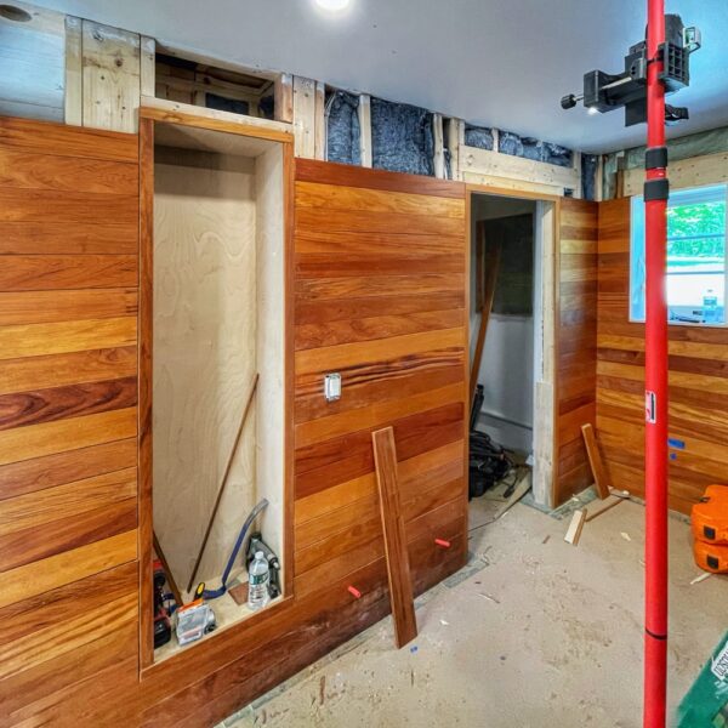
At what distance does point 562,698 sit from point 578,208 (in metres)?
2.98

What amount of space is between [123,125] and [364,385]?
1.36 meters

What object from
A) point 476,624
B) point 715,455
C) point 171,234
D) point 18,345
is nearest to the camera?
point 18,345

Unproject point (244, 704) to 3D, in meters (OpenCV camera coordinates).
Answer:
(-0.49, 1.40, 1.85)

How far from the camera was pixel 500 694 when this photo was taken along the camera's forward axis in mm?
1887

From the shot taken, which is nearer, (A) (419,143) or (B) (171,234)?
(B) (171,234)

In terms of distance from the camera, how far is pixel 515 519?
3248 mm

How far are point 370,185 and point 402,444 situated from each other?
4.17ft

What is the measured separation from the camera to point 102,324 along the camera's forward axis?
58.0 inches

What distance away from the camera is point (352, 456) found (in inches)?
83.0

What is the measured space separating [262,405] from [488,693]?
5.14 ft

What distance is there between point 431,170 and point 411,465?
1560mm

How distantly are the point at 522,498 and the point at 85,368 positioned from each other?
10.4ft

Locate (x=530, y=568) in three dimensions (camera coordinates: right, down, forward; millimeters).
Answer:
(1010, 1237, 2711)

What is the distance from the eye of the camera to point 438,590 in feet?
8.23

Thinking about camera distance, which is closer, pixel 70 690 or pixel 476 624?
pixel 70 690

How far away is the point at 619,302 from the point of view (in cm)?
339

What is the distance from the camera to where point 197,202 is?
1927 millimetres

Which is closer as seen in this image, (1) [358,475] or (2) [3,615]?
(2) [3,615]

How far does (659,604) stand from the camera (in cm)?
110

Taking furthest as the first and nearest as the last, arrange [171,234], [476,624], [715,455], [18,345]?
[715,455] → [476,624] → [171,234] → [18,345]

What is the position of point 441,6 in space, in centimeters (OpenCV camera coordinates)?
(25, -114, 143)

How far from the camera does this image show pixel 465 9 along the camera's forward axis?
1.45 metres
